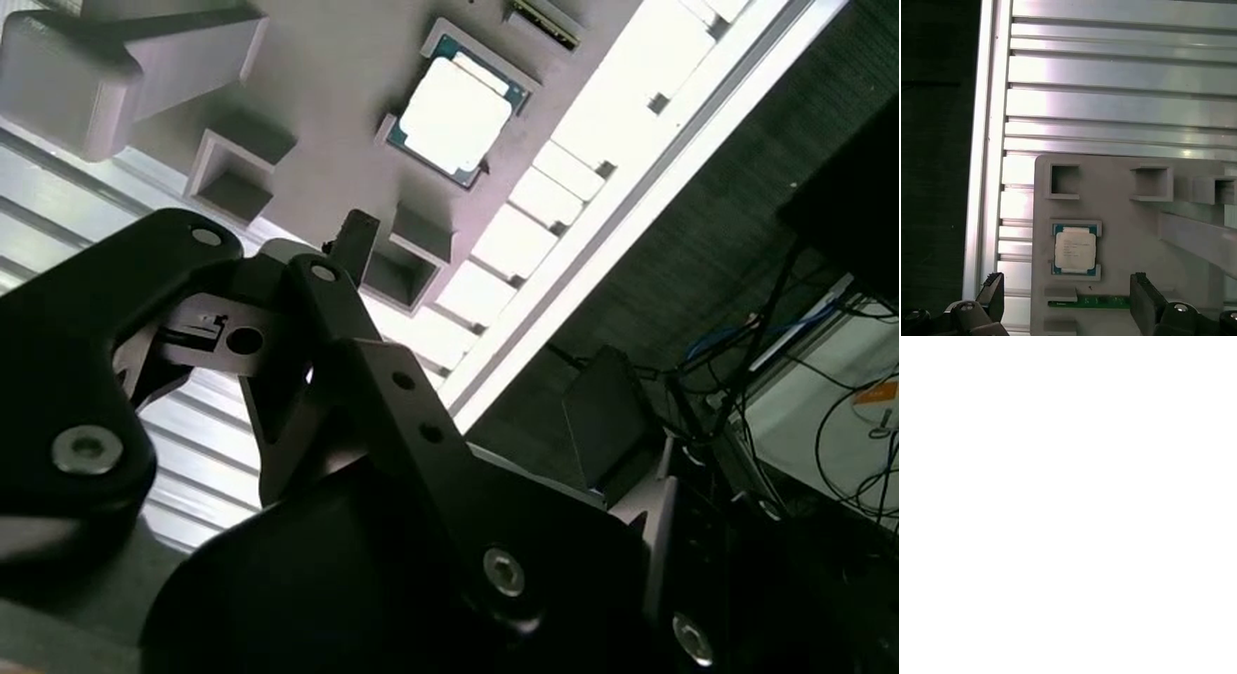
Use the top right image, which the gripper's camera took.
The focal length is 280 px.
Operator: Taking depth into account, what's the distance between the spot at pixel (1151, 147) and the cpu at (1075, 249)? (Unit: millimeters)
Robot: 145mm
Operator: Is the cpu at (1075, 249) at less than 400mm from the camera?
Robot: yep
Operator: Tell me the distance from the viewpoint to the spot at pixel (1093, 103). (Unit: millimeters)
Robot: 328mm
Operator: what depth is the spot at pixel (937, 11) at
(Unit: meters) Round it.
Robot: 1.15m
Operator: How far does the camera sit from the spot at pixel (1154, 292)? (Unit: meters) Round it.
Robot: 0.12m
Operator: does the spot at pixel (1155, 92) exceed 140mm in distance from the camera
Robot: yep
